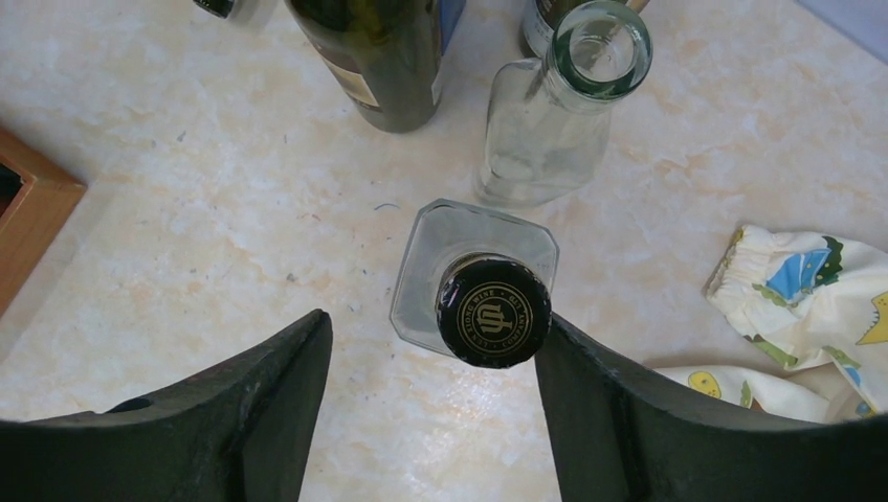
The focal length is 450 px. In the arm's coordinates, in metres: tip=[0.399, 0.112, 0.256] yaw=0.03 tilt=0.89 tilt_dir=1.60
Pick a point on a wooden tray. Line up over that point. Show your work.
Wooden tray: pixel (41, 192)
Where the gripper would land: (432, 316)
Error right in the image ≈ -0.311 m
Error up in the image ≈ 0.072 m
Image right, in the arm's axes = (cos(yaw), sin(yaw)) = (cos(0.03), sin(0.03)) = (1.000, 0.030)
Image up, in the arm's axes = (-sin(yaw), cos(yaw)) = (-0.030, 1.000)
Move = error right × image right + error up × image up = -0.311 × (1.000, 0.030) + 0.072 × (-0.030, 1.000) = (-0.313, 0.063) m
New position = tip + move = (0.399, 0.112) + (-0.313, 0.063) = (0.086, 0.175) m
Distance to move = √((-0.313)² + 0.063²) = 0.319 m
Lined up already (within 0.02 m)? 0.319 ≥ 0.02, so no
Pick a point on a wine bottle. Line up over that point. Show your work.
Wine bottle: pixel (374, 37)
Where the gripper would land: (432, 316)
Error right in the image ≈ -0.028 m
Error up in the image ≈ 0.124 m
Image right, in the arm's axes = (cos(yaw), sin(yaw)) = (cos(0.03), sin(0.03)) = (1.000, 0.030)
Image up, in the arm's axes = (-sin(yaw), cos(yaw)) = (-0.030, 1.000)
Move = error right × image right + error up × image up = -0.028 × (1.000, 0.030) + 0.124 × (-0.030, 1.000) = (-0.032, 0.123) m
New position = tip + move = (0.399, 0.112) + (-0.032, 0.123) = (0.367, 0.235) m
Distance to move = √((-0.032)² + 0.123²) = 0.127 m
Lined up already (within 0.02 m)? 0.127 ≥ 0.02, so no
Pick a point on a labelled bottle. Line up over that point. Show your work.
Labelled bottle: pixel (537, 31)
Where the gripper would land: (432, 316)
Error right in the image ≈ 0.072 m
Error up in the image ≈ 0.183 m
Image right, in the arm's axes = (cos(yaw), sin(yaw)) = (cos(0.03), sin(0.03)) = (1.000, 0.030)
Image up, in the arm's axes = (-sin(yaw), cos(yaw)) = (-0.030, 1.000)
Move = error right × image right + error up × image up = 0.072 × (1.000, 0.030) + 0.183 × (-0.030, 1.000) = (0.067, 0.185) m
New position = tip + move = (0.399, 0.112) + (0.067, 0.185) = (0.466, 0.297) m
Distance to move = √(0.067² + 0.185²) = 0.197 m
Lined up already (within 0.02 m)? 0.197 ≥ 0.02, so no
